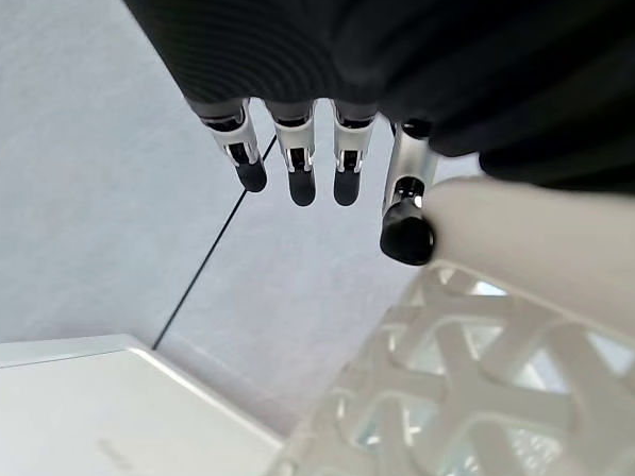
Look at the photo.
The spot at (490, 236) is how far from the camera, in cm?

9.4 centimeters.

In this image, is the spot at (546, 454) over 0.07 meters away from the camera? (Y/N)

Y.

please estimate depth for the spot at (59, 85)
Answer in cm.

50.7 centimeters.

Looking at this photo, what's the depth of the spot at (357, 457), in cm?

12.9 centimeters.

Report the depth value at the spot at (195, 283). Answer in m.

0.456 meters.

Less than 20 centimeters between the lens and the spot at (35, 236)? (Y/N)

N.

